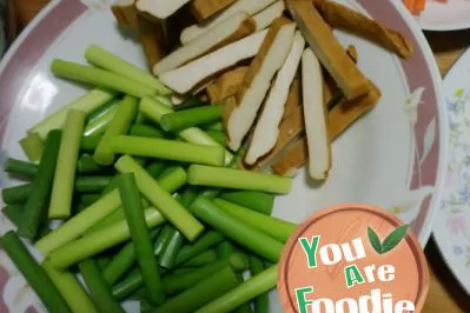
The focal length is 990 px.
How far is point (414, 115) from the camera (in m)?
0.432
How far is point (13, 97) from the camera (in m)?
0.451
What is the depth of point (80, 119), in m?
0.438
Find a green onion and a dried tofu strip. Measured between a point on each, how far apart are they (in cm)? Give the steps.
Green onion: pixel (99, 214), depth ≈ 42.5 cm
Dried tofu strip: pixel (275, 105), depth ≈ 43.6 cm
Offset in the image plane ≈ 8.8 cm
Depth offset = 43.6 - 42.5 = 1.1 cm
Straight-line distance = √(offset in the image plane² + depth offset²) = √(8.8² + 1.1²) = 8.9 cm
